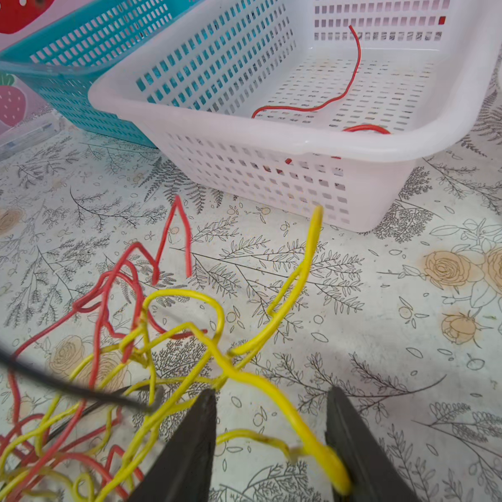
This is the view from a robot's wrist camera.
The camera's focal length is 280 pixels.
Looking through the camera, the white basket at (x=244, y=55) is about thirty-three centimetres away.
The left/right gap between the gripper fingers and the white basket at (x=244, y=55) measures three centimetres to the left.
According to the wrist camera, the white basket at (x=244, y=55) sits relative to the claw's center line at thirteen centimetres up.
